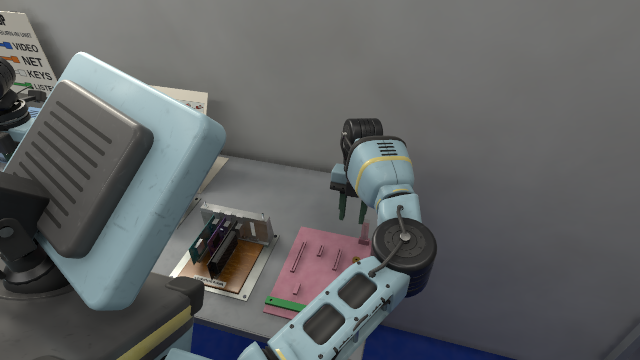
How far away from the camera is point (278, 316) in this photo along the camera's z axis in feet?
2.671

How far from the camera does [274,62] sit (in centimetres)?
103.8

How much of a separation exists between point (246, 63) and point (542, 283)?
1194 millimetres

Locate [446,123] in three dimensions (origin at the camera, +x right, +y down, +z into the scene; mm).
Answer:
(341, -152, 1006)

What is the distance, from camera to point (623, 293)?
3.900 feet

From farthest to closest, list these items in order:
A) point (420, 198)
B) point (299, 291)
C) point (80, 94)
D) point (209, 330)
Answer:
point (209, 330) → point (420, 198) → point (299, 291) → point (80, 94)

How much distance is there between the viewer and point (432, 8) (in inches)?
33.32

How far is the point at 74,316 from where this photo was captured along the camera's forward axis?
400 millimetres

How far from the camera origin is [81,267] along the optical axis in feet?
1.265

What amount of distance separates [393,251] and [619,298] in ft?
3.723

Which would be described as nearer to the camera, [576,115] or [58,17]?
[576,115]

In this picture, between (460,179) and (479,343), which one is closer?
(460,179)

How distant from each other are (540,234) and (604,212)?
0.174 meters

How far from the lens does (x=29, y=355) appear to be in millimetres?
332

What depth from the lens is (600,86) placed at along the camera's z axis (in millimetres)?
847

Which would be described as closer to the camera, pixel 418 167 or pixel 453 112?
pixel 453 112

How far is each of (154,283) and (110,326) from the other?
108 millimetres

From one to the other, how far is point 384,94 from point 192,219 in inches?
25.03

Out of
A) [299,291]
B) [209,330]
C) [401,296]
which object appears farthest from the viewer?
[209,330]

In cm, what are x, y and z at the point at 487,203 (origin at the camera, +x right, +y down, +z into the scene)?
(50.5, 7.1, 112.5)

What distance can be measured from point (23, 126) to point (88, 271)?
0.484 meters

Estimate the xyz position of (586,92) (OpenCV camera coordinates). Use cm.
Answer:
(61.7, -20.2, 86.3)

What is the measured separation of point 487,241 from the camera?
121.5cm
